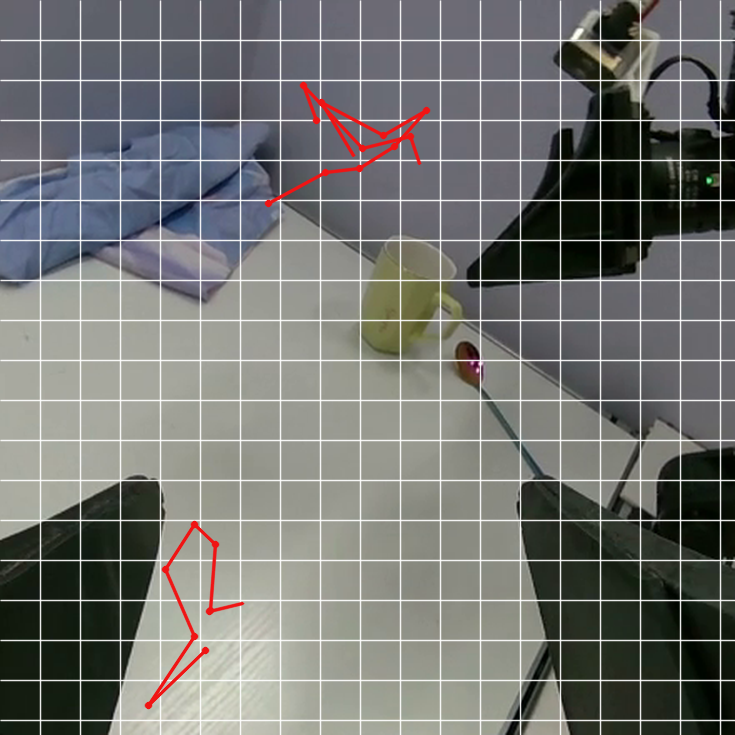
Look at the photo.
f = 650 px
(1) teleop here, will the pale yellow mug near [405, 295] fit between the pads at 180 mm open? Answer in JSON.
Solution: {"value": true}
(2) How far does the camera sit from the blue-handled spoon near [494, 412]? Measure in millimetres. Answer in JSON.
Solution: {"value_mm": 729}
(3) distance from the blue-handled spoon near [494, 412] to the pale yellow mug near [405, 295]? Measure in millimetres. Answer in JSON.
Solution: {"value_mm": 166}
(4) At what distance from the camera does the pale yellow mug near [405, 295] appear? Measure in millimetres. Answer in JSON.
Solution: {"value_mm": 678}
